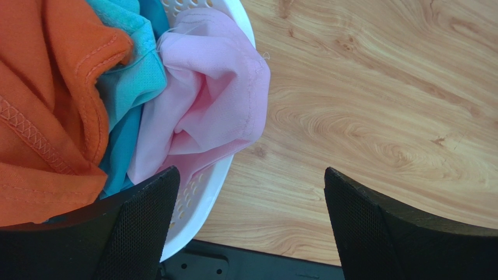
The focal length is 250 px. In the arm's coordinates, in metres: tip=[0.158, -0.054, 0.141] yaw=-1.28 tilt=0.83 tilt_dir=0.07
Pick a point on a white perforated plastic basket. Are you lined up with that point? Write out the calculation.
White perforated plastic basket: pixel (205, 189)
Where the gripper would land, going straight down: (236, 162)
Gap right in the image ≈ -0.024 m
Gap up in the image ≈ -0.021 m
Image right, in the arm's axes = (cos(yaw), sin(yaw)) = (cos(-1.28), sin(-1.28)) = (0.287, -0.958)
Image up, in the arm's axes = (-sin(yaw), cos(yaw)) = (0.958, 0.287)
Move = gap right × image right + gap up × image up = -0.024 × (0.287, -0.958) + (-0.021) × (0.958, 0.287) = (-0.027, 0.017) m
Target = tip + move = (0.158, -0.054) + (-0.027, 0.017) = (0.131, -0.037) m
Distance to move = √((-0.027)² + 0.017²) = 0.032 m
Lined up (within 0.02 m)? 0.032 ≥ 0.02, so no
